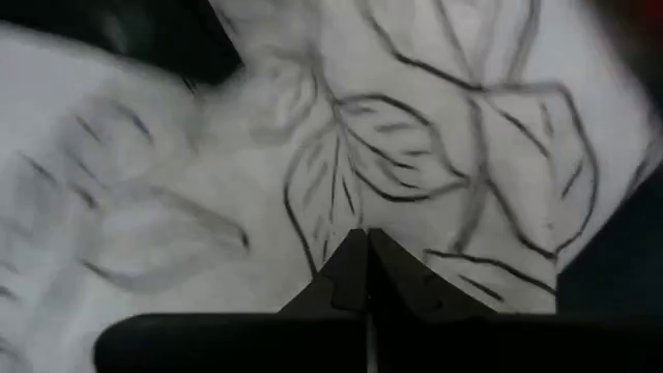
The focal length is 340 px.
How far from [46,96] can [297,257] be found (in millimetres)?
111

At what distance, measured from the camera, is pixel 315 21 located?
0.406ft

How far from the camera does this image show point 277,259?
122mm

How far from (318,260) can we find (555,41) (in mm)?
113

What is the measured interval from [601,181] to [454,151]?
52 mm

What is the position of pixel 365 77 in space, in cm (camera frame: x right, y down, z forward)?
(1.2, -4.0, 12.2)

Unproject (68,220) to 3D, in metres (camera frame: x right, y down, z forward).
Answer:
(-0.103, 0.013, 0.130)

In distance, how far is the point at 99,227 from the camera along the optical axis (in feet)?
0.431

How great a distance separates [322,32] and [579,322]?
4.64 inches

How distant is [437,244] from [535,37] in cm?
7.9

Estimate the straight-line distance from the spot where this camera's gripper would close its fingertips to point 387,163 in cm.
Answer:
3.1

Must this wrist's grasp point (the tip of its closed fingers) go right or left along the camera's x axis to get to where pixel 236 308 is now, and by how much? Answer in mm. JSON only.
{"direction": "left", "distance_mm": 45}

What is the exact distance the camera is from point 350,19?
0.399 feet

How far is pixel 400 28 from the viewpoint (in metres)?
0.119

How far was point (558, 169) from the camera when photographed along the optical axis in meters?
0.116

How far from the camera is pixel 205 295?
123 millimetres

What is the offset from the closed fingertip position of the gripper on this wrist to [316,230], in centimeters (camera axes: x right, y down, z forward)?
(-1.6, -0.3, 1.3)

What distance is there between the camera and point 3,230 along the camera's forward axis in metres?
0.125

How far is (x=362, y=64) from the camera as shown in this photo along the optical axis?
0.400 ft

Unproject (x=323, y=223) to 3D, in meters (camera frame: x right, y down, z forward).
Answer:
(-0.003, 0.013, 0.123)

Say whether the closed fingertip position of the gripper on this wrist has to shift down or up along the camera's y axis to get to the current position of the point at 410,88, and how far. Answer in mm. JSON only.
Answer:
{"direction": "up", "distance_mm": 54}

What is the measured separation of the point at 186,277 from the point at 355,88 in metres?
0.095
